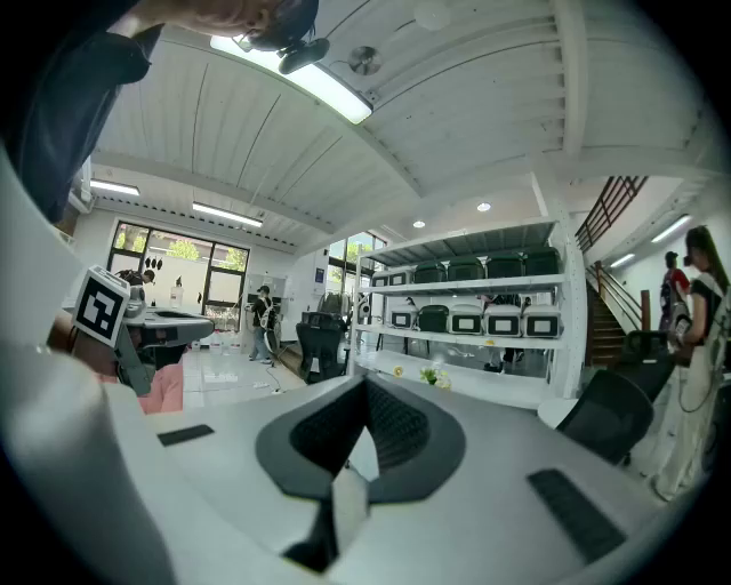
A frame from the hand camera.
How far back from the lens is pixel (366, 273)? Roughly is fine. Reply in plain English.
The distance from the camera to pixel (366, 273) is 6.9 metres.
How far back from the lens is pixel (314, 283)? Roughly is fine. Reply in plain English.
The distance from the camera to pixel (314, 283) is 5.0 metres.
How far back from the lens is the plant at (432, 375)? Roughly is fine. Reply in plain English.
The distance from the camera to the plant at (432, 375) is 1.0 metres.
